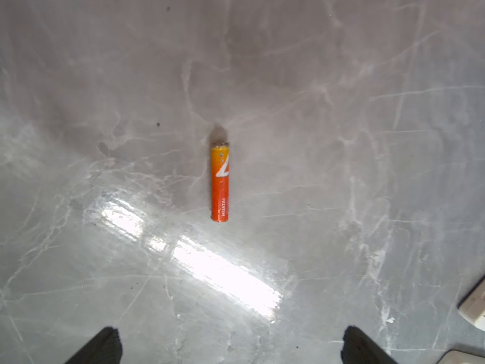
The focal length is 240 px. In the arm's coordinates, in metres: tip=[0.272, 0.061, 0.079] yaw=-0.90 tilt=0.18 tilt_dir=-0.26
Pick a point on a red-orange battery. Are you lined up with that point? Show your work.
Red-orange battery: pixel (219, 183)
Going straight down, the gripper lands at: (214, 246)
Error right in the picture ~ 0.004 m
Error up in the picture ~ 0.042 m
Picture right, in the arm's axes = (cos(yaw), sin(yaw)) = (cos(-0.90), sin(-0.90)) = (0.622, -0.783)
Picture up, in the arm's axes = (-sin(yaw), cos(yaw)) = (0.783, 0.622)
Move = error right * picture right + error up * picture up = 0.004 * (0.622, -0.783) + 0.042 * (0.783, 0.622) = (0.035, 0.023) m
New position = tip + move = (0.272, 0.061) + (0.035, 0.023) = (0.307, 0.084) m
Distance to move = sqrt(0.035**2 + 0.023**2) = 0.042 m
Lined up (within 0.02 m)? 0.042 >= 0.02, so no
